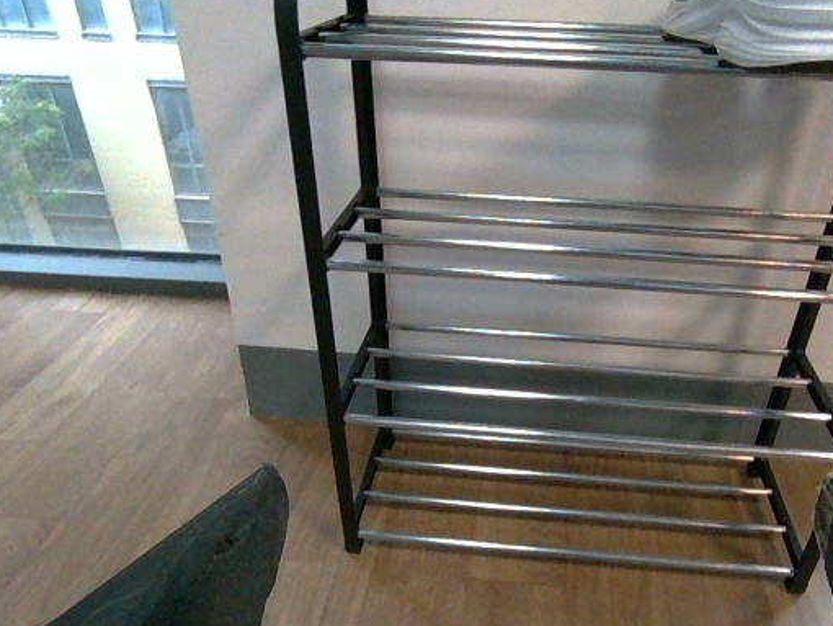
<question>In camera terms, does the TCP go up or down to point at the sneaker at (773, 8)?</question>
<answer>Aiming the end effector at the sneaker at (773, 8) requires, in the camera image, a move up.</answer>
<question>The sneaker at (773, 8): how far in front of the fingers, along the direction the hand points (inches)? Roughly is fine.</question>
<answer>The axial distance from the jaws to the sneaker at (773, 8) is 13 inches.</answer>
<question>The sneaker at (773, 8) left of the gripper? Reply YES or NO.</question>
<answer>NO.</answer>
